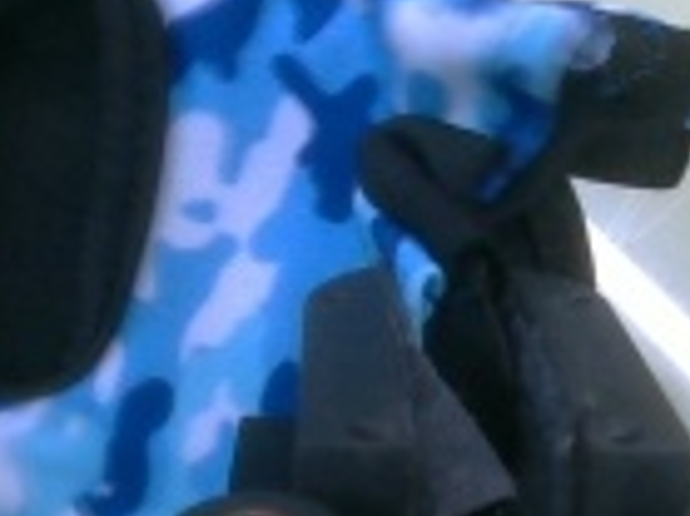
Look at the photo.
Estimate, in the real 3D scene, the distance from the point at [637, 315] to the point at [622, 439].
=> About 4.1 inches.
Estimate, in the real 3D scene, the distance from the point at [201, 230] to the point at [657, 52].
=> About 1.7 inches.
Estimate, in the real 3D scene, the distance from the point at [409, 111] to the point at [206, 310].
=> About 1.1 inches.
How far away does the point at [201, 230] sit from the point where this was shot?
=> About 4.0 inches.
Does the point at [206, 310] or the point at [637, 315] sit farther from the camera?
=> The point at [637, 315].
depth of the point at [622, 439]
=> About 2.8 inches.
What's the z-distance of the point at [608, 121] from the camera?
=> About 3.4 inches.
the depth at the point at [409, 111]?
=> About 3.7 inches.
